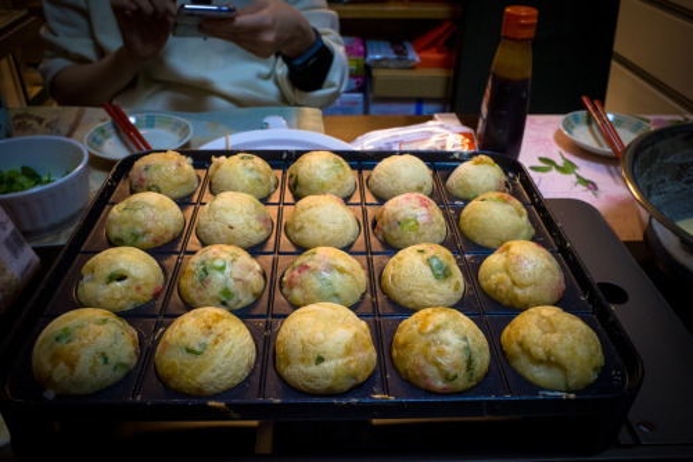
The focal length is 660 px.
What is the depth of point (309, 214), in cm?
57.1
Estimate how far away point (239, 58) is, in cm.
88.6
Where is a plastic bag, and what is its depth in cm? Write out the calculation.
Position in the image: (419, 139)
Edge pixels: (351, 143), (473, 136)
Span in pixels = sqrt((473 - 351)**2 + (143 - 136)**2) = 122 px
True span ~ 13.9 cm
Depth = focal length * true span / span in pixels = 660 * 13.9 / 122 = 75.2 cm
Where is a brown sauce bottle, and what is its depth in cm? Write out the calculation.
Position in the image: (509, 85)
Edge pixels: (496, 151), (521, 6)
Span in pixels = sqrt((521 - 496)**2 + (151 - 6)**2) = 147 px
True span ~ 14.9 cm
Depth = focal length * true span / span in pixels = 660 * 14.9 / 147 = 66.9 cm
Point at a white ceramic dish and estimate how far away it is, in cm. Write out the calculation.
Position in the image: (277, 140)
Edge pixels: (201, 146), (352, 147)
Span in pixels = sqrt((352 - 201)**2 + (147 - 146)**2) = 151 px
True span ~ 16.8 cm
Depth = focal length * true span / span in pixels = 660 * 16.8 / 151 = 73.4 cm
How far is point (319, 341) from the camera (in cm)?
47.0
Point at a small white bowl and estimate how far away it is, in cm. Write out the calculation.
Position in the image: (147, 128)
Edge pixels: (85, 143), (191, 126)
Span in pixels = sqrt((191 - 85)**2 + (143 - 126)**2) = 107 px
True span ~ 12.6 cm
Depth = focal length * true span / span in pixels = 660 * 12.6 / 107 = 77.7 cm
